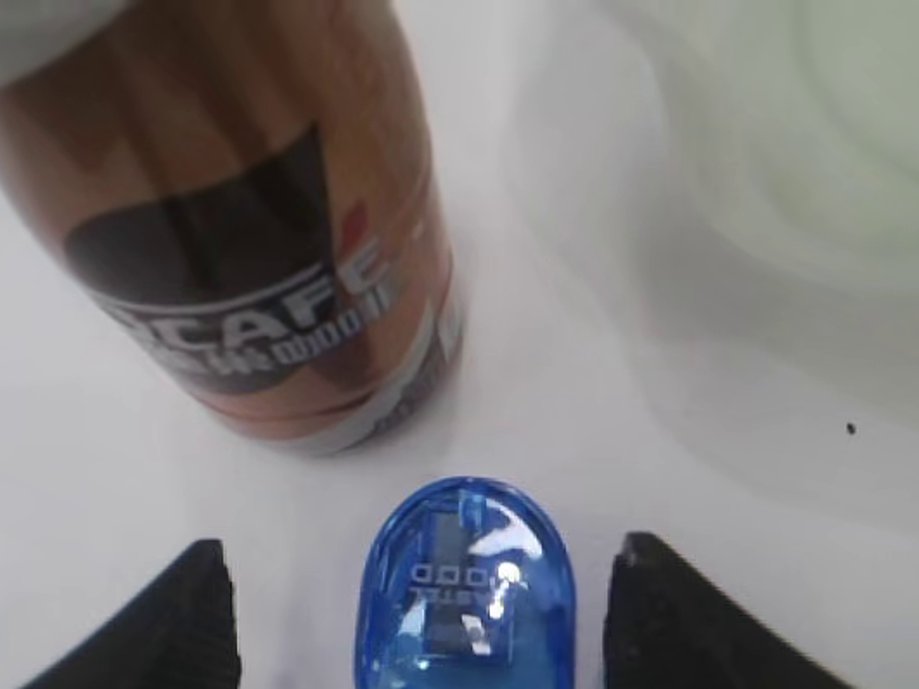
[INFO] TCP lateral offset to the coffee at (248, 225): left by 2 centimetres
[INFO] fingertip move to the blue pencil sharpener at (466, 606) (L/R, U/D, F/B): right by 1 centimetre, down by 2 centimetres, forward by 1 centimetre
[INFO] gripper-frame vertical shift to the coffee at (248, 225): up by 5 centimetres
[INFO] measured depth of the coffee at (248, 225): 10 centimetres
